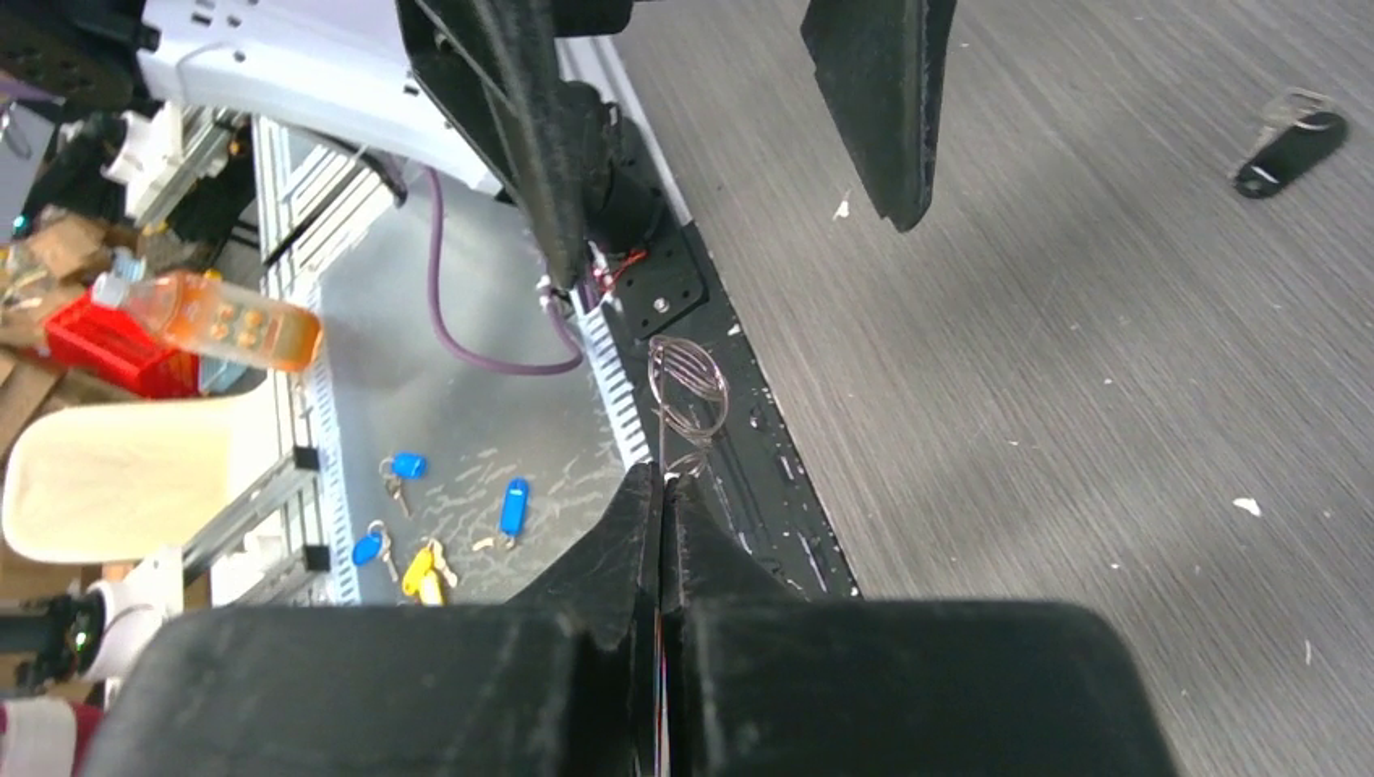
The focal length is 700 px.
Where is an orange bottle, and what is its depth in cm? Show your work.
Position in the image: (203, 314)
Endpoints: (195, 351), (217, 280)
Size in the image = sqrt((217 - 195)**2 + (351 - 280)**2) = 74 px
Physical size ~ 7.6 cm
Depth = focal length * physical size / size in the image = 700 * 7.6 / 74 = 71.9 cm
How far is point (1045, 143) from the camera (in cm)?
41.0
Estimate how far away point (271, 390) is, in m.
0.857
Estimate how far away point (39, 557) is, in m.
1.346
